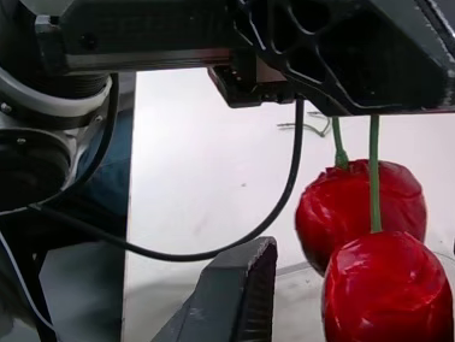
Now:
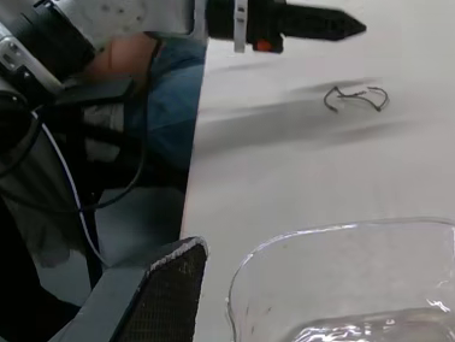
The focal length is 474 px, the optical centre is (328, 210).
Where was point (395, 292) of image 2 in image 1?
hidden
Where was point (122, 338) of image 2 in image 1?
on the gripper
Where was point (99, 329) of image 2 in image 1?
on the gripper
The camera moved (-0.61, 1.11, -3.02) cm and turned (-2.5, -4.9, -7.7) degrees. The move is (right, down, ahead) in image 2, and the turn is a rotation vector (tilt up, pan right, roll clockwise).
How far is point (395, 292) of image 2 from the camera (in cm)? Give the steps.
Match in image 1: hidden, so can't triangulate
Estimated depth: about 31.9 cm
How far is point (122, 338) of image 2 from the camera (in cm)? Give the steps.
Match in image 1: it moves with the camera, so can't triangulate
Estimated depth: about 6.2 cm
